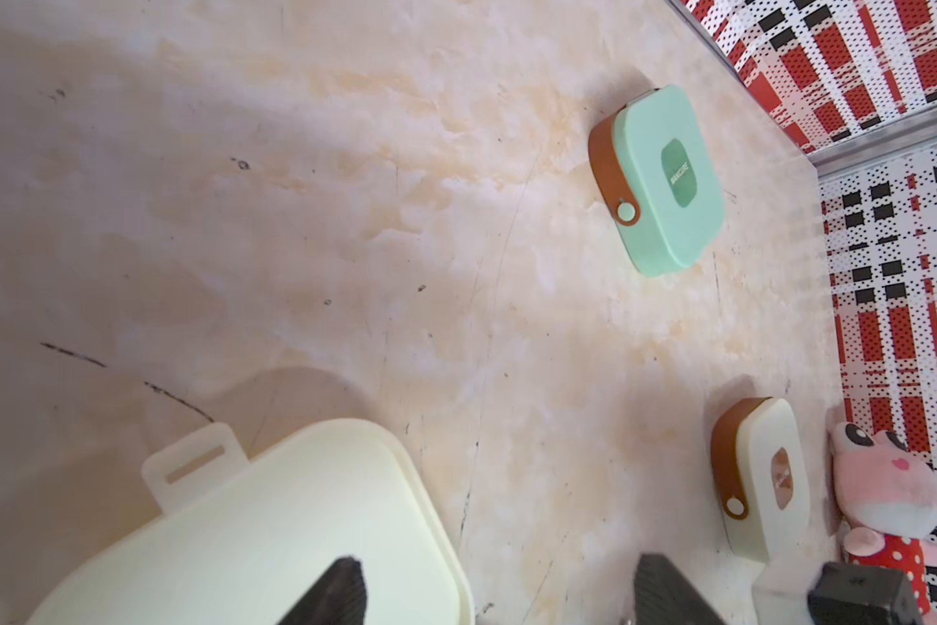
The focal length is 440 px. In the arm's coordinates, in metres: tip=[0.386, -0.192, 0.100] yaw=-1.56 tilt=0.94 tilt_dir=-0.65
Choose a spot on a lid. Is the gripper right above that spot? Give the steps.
Lid: at (157, 618)
Going straight down, the gripper lands at: (351, 525)
Error right in the image ≈ -0.053 m
Error up in the image ≈ -0.016 m
Image right, in the arm's axes = (cos(yaw), sin(yaw)) = (cos(-1.56), sin(-1.56)) = (0.011, -1.000)
Image up, in the arm's axes = (-sin(yaw), cos(yaw)) = (1.000, 0.011)
Move = error right * image right + error up * image up = -0.053 * (0.011, -1.000) + (-0.016) * (1.000, 0.011) = (-0.017, 0.053) m
New position = tip + move = (0.386, -0.192) + (-0.017, 0.053) = (0.369, -0.139) m
Length of the move = sqrt((-0.017)^2 + 0.053^2) = 0.056 m
Lined up (within 0.02 m)? 0.056 >= 0.02, so no
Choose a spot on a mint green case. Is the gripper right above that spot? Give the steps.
Mint green case: at (657, 140)
Going straight down, the gripper lands at: (351, 525)
Error right in the image ≈ 0.171 m
Error up in the image ≈ 0.201 m
Image right, in the arm's axes = (cos(yaw), sin(yaw)) = (cos(-1.56), sin(-1.56)) = (0.011, -1.000)
Image up, in the arm's axes = (-sin(yaw), cos(yaw)) = (1.000, 0.011)
Move = error right * image right + error up * image up = 0.171 * (0.011, -1.000) + 0.201 * (1.000, 0.011) = (0.203, -0.169) m
New position = tip + move = (0.386, -0.192) + (0.203, -0.169) = (0.589, -0.361) m
Length of the move = sqrt(0.203^2 + (-0.169)^2) = 0.264 m
Lined up (within 0.02 m)? 0.264 >= 0.02, so no
